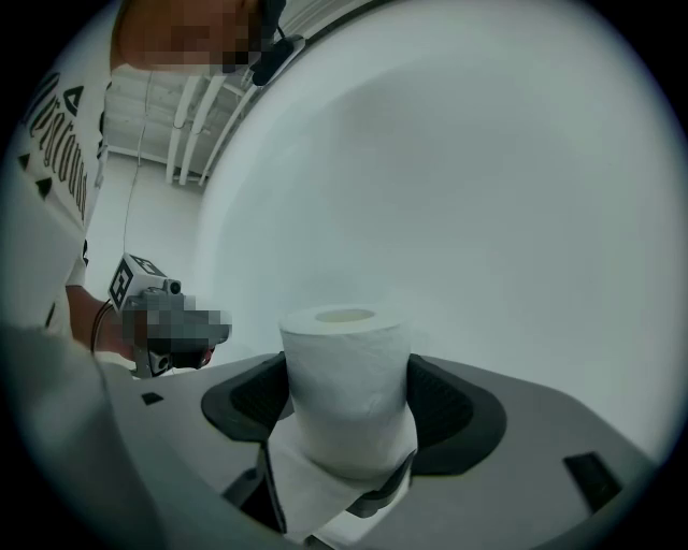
the surface at <446, 234> distance from viewpoint: 133 mm
camera proximity the surface at <340, 203> vs the surface at <360, 285>: the surface at <360, 285>
d(the surface at <340, 203>, the surface at <368, 376>): 202 mm
the surface at <317, 230> depth from viewpoint: 229 mm
